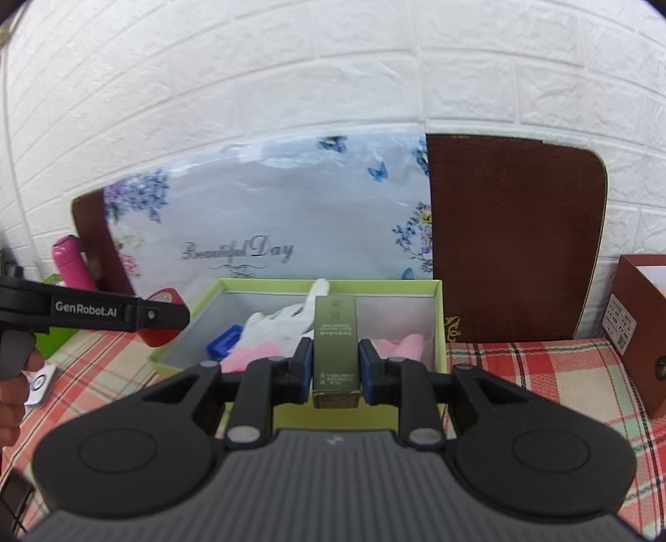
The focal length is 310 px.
If I'm looking through this camera, how far away is the olive carton at [335, 348]? Tell me briefly. -> 0.135 m.
If I'm looking through this camera, how far away is the spot at pixel [324, 308]? Tell me briefly. -> 0.152 m.
If I'm looking through this camera, how far away is the spot at pixel [212, 311]? Tell me briefly. -> 0.373 m.
If I'm looking through this camera, how far away is the spot at pixel [172, 251]? Tell me briefly. -> 0.407 m.
If I'm looking through this camera, how far away is the spot at pixel [341, 131]? Tell me briefly. -> 0.304 m.
